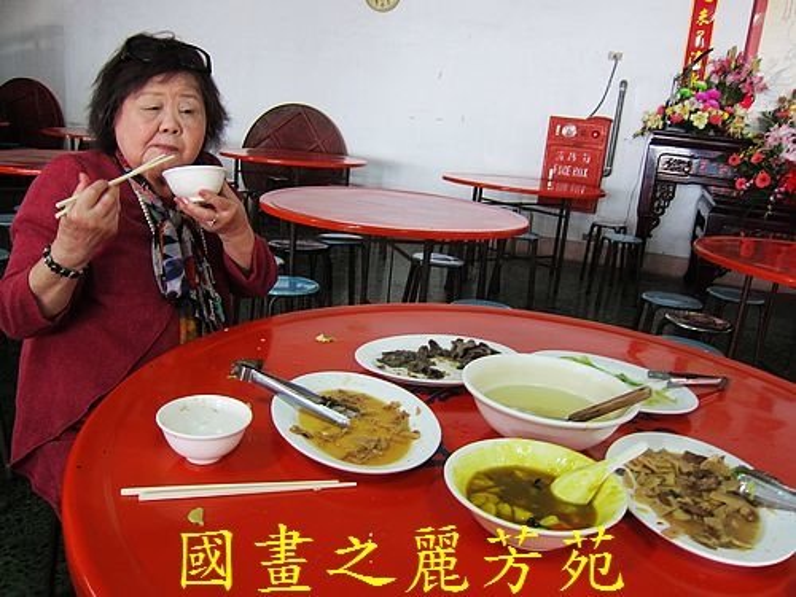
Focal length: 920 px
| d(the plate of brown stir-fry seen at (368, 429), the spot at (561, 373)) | 249 mm |
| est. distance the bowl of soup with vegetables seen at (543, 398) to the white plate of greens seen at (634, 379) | 202 mm |
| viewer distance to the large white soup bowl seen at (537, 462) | 916 mm |
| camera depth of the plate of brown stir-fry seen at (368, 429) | 1015 mm |
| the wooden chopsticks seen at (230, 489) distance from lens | 899 mm |
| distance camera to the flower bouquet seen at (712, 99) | 4226 mm |
